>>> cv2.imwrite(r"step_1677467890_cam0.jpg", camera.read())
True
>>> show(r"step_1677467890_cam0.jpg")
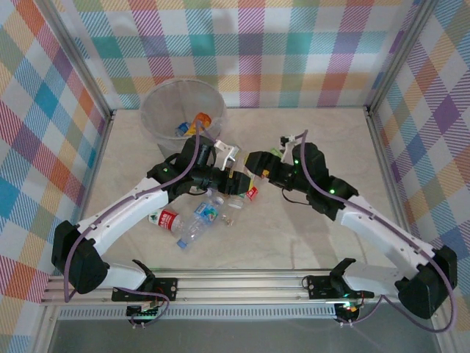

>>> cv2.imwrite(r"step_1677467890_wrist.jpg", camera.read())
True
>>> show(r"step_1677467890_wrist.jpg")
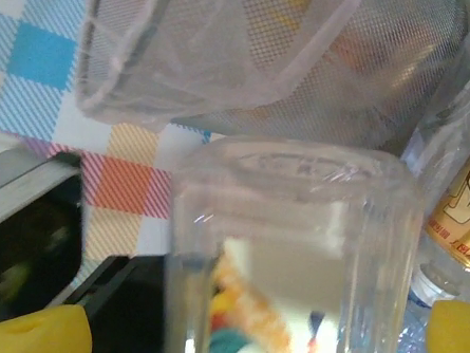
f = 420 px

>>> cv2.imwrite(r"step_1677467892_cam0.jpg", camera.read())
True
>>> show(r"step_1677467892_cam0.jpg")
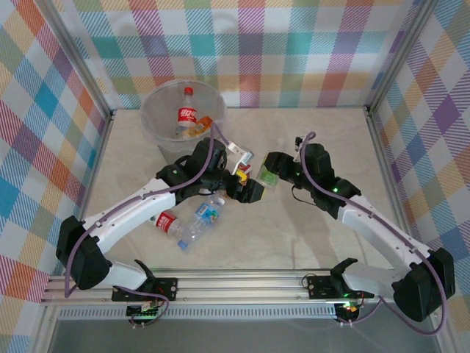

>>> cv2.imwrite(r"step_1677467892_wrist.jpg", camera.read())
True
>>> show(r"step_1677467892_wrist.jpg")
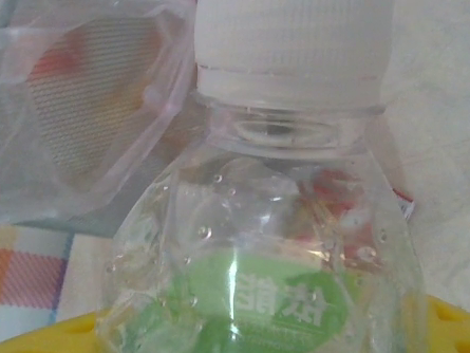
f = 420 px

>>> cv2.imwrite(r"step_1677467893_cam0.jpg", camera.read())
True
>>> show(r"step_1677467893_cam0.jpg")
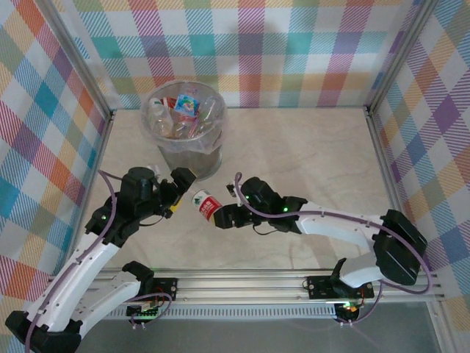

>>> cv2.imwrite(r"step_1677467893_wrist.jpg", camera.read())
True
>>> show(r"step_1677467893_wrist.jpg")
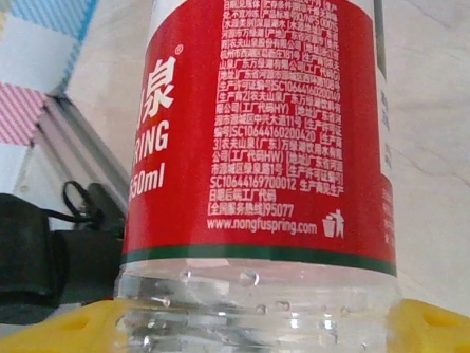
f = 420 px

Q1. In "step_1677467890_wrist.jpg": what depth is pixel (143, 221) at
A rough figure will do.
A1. ~75 centimeters

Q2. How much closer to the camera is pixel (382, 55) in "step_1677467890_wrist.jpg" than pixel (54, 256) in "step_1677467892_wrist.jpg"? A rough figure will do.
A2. 47 centimeters

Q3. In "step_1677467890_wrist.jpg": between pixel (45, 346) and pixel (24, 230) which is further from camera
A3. Pixel (24, 230)

